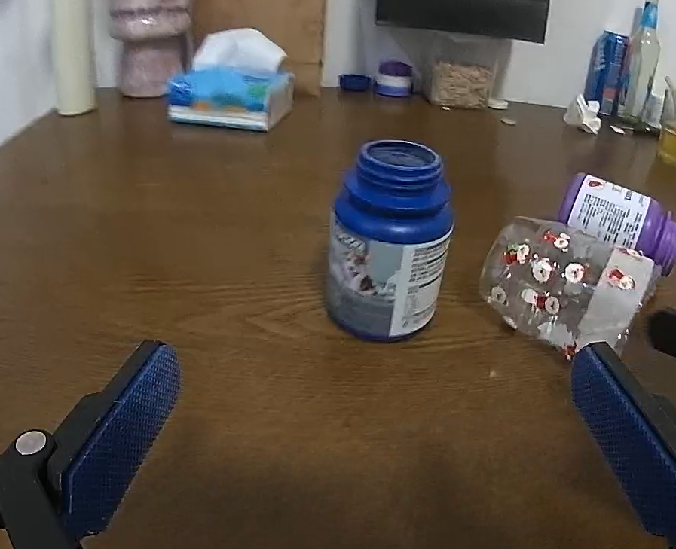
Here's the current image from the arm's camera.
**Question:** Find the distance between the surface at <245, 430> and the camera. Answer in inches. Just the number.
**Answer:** 8.0

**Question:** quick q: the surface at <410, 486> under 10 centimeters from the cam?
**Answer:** no

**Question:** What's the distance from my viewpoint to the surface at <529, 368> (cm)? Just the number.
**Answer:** 24.0

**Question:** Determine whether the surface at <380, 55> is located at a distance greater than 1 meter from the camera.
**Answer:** no

